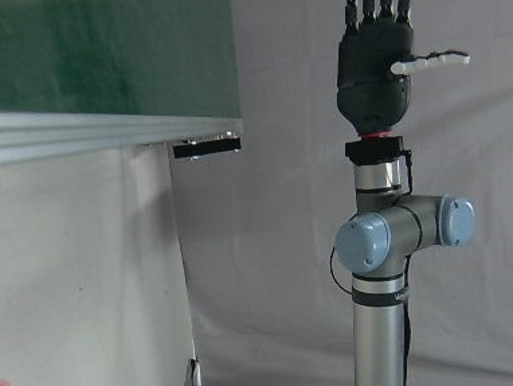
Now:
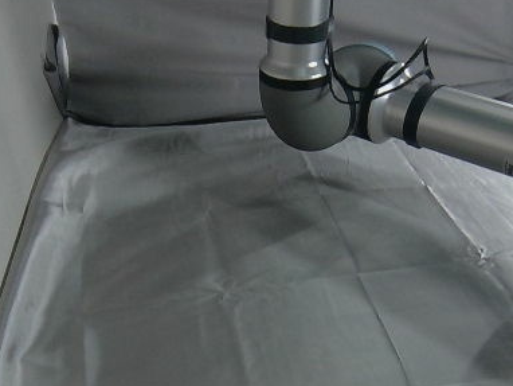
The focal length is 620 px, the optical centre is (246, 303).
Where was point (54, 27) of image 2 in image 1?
[192, 361]
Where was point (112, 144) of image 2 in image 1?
out of view
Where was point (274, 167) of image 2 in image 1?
out of view
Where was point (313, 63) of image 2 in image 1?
out of view
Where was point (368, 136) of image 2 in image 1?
out of view
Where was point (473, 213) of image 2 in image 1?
out of view
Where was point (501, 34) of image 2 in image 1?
out of view
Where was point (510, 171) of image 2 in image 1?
out of view
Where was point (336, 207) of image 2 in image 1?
out of view
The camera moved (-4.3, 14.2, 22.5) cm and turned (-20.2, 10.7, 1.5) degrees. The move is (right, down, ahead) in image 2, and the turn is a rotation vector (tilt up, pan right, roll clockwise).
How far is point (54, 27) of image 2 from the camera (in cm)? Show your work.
In image 1: (192, 361)
Lens distortion: small
Without the rotation = (192, 361) rotated by (20.2, -10.7, -1.5) degrees = (66, 139)
Parallax in y = 139 - 27 = 112 px
Pixels from centre = 139 - 303 = -164 px
Depth = (focal length * move down - pixels from centre * move ahead) / parallax = (620 * 14.2 - (-164) * 22.5) / 112 = (8804 - (-3690)) / 112 = 12494 / 112 = 111.6 cm
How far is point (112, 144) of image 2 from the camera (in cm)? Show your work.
In image 1: out of view, so can't triangulate
Depth by eye: about 109.0 cm
